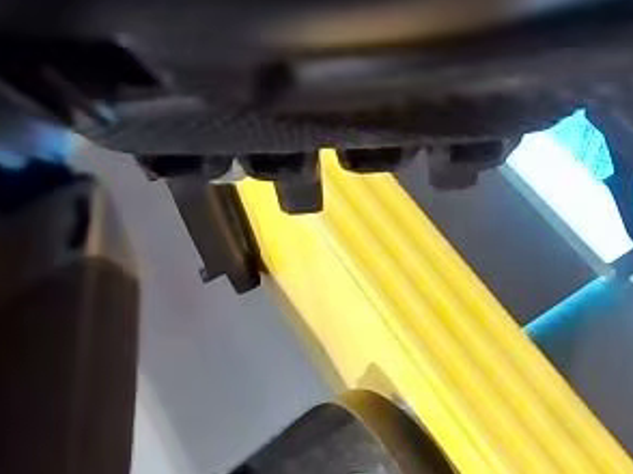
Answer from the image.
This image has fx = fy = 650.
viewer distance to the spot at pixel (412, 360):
0.28 m
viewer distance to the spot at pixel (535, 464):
0.25 m
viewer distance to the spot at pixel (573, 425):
0.25 m
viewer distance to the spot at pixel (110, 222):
0.07 m
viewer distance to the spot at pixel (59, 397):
0.06 m
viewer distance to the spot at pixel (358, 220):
0.30 m
